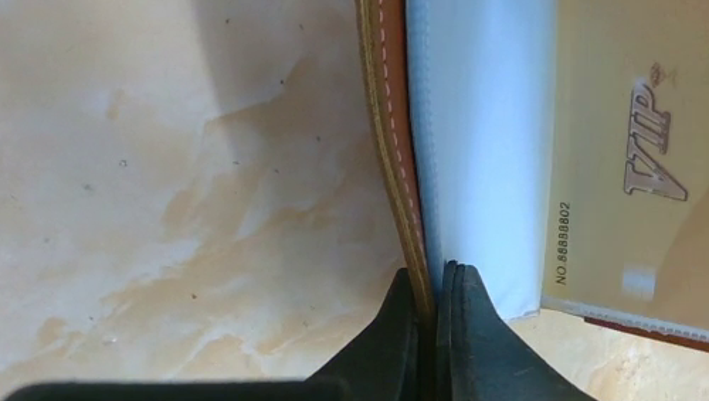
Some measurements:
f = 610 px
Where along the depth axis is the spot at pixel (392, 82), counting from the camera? around 11.5 cm
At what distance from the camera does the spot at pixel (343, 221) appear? around 15.9 cm
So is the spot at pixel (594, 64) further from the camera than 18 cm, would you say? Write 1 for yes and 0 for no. 0
